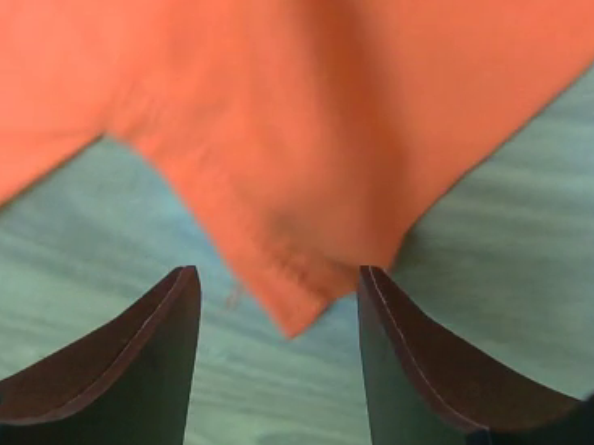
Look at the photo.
[request] From where this photo was taken, how far away is pixel (52, 172), in inches? Leave out the unit.
[reply] 8.6
[request] quick q: pixel (565, 384) under 4in from the cam?
[reply] No
[request] Is pixel (63, 55) more remote from the camera than pixel (400, 232)?
[reply] Yes
[request] What's the depth to pixel (491, 397), in inches? Leave out the unit.
[reply] 2.9
[request] Using depth, how far is pixel (400, 232) from pixel (63, 55), in inches? Leave out the unit.
[reply] 4.8
[request] How far from the camera would you say pixel (80, 136) is, in inches? Leave out the unit.
[reply] 8.1
